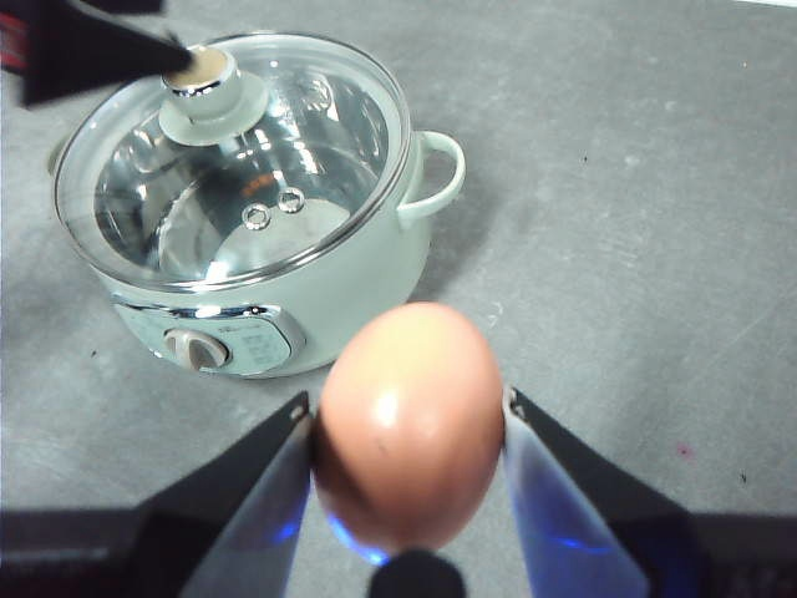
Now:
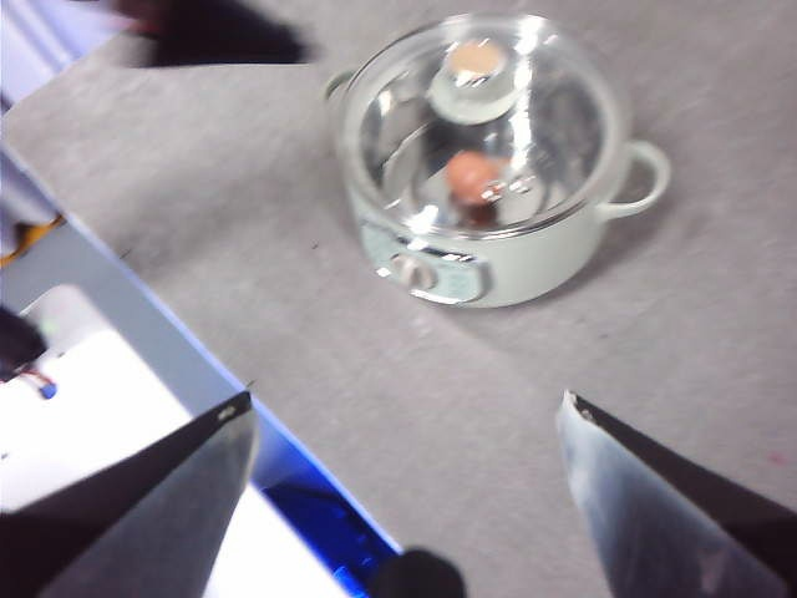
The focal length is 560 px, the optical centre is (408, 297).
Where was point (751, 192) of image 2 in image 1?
[571, 171]
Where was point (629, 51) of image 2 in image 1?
[415, 65]
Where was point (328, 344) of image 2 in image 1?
[123, 474]
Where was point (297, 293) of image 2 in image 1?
[74, 419]
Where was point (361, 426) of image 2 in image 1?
hidden
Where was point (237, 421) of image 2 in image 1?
on the gripper
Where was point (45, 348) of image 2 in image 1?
out of view
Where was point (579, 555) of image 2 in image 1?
out of view
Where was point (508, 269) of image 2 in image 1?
[316, 311]
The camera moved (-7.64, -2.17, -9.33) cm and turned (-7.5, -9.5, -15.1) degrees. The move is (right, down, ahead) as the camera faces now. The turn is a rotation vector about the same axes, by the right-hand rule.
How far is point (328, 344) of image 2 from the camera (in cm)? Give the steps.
Same point in image 1: (123, 474)
Lens distortion: small
Without the rotation = (123, 474) rotated by (7.5, 9.5, 15.1) degrees = (213, 327)
Disparity in x = 213 - 328 = -115 px
Pixels from centre = 213 - 408 = -195 px
Depth = (focal length · move right - pixels from centre · move ahead) / disparity = (560 · (-7.64) - (-195) · (-9.33)) / (-115) = (-4278.4 - 1819.35) / (-115) = -6097.75 / (-115) = 53.0 cm
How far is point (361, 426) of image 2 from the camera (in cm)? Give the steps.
Same point in image 1: hidden, so can't triangulate
Depth ≈ 49.9 cm
